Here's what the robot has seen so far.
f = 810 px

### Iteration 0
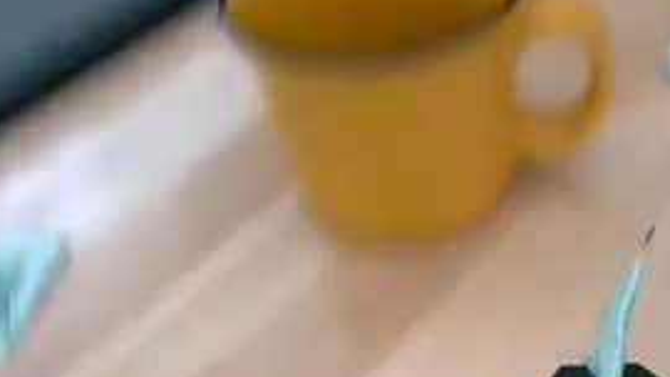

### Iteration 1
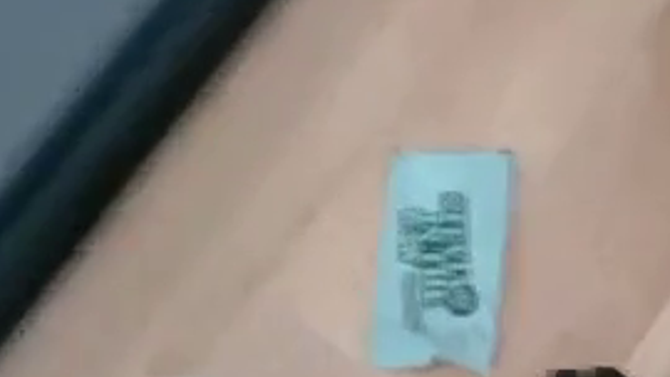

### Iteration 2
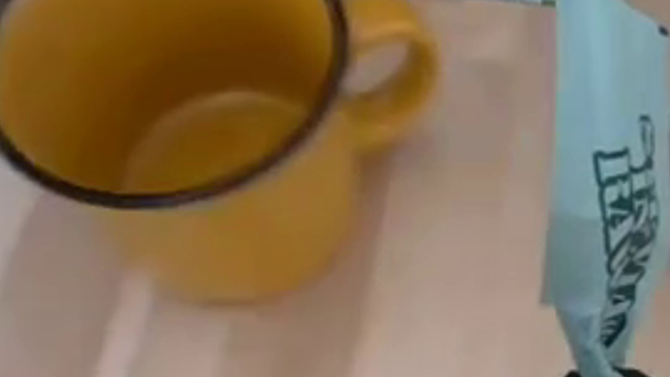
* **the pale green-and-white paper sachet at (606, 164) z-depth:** 8.4 centimetres
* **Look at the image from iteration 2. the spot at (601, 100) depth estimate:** 8.4 centimetres
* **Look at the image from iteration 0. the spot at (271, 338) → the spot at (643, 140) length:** 18.8 centimetres
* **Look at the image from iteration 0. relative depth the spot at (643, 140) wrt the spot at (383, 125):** 7.1 centimetres
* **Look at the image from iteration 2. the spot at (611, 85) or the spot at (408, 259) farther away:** The spot at (408, 259)
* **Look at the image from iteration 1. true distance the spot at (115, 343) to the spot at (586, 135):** 14.7 centimetres
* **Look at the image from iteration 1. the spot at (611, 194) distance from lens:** 20.9 centimetres
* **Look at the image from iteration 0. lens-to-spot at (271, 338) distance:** 31.7 centimetres
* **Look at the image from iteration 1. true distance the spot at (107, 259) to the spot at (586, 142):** 14.4 centimetres
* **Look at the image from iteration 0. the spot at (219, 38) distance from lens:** 47.4 centimetres
